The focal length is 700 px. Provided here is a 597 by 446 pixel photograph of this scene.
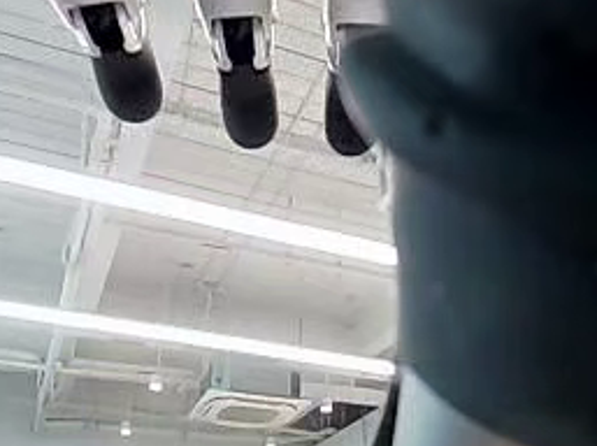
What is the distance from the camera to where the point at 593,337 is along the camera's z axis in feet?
0.169

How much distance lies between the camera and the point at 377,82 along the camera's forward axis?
5.7 cm

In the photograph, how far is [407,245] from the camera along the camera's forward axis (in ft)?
0.198

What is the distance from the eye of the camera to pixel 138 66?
0.618ft

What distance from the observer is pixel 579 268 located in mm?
50

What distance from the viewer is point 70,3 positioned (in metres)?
0.142

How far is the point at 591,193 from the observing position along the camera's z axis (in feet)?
0.155

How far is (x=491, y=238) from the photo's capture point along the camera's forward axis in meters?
0.052
